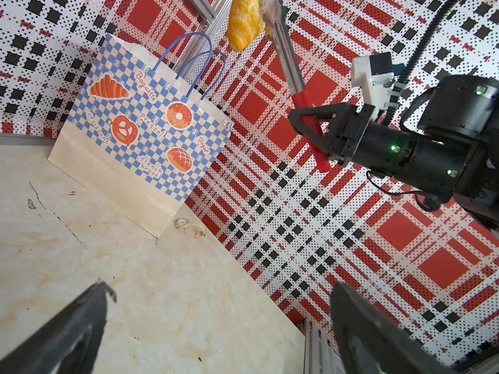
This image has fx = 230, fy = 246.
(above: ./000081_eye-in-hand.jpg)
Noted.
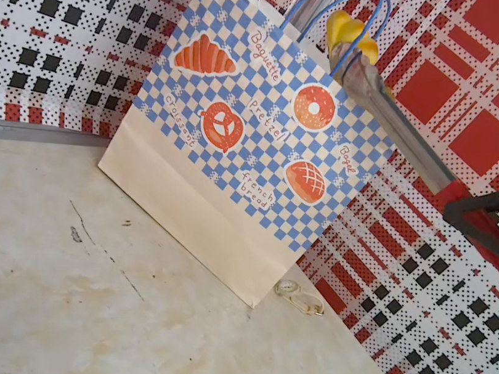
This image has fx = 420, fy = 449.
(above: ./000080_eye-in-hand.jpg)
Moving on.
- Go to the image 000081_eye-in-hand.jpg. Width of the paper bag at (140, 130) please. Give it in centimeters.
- 27.5 centimeters.
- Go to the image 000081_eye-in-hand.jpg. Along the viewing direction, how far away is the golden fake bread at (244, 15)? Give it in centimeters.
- 39.1 centimeters.
